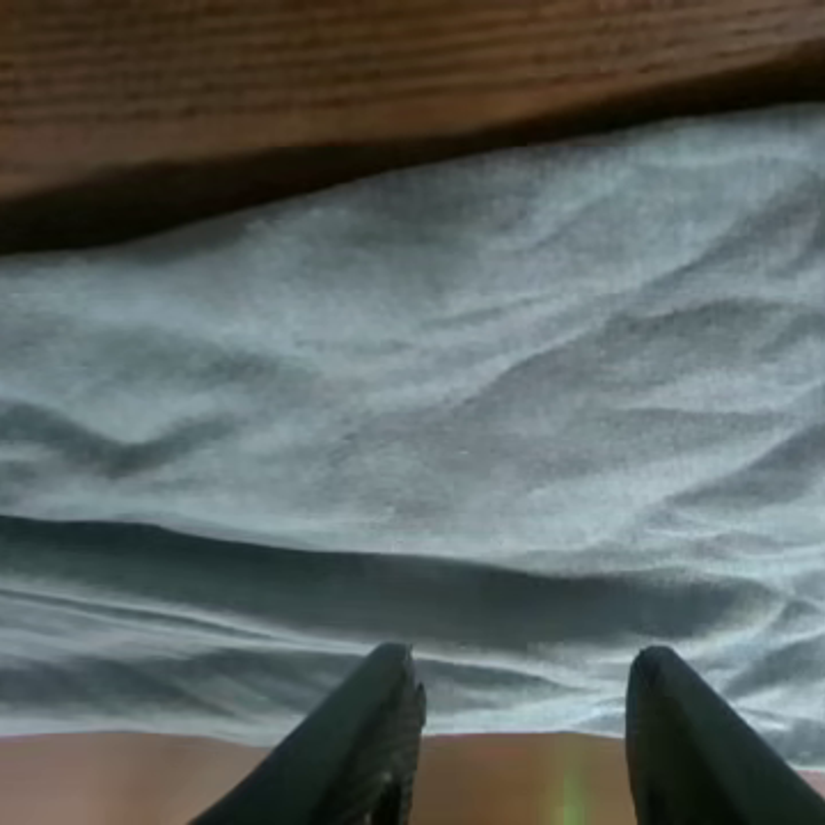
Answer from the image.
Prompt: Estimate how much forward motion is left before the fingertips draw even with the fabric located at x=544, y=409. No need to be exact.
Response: 2 inches

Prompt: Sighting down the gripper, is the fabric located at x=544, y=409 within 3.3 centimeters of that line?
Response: yes

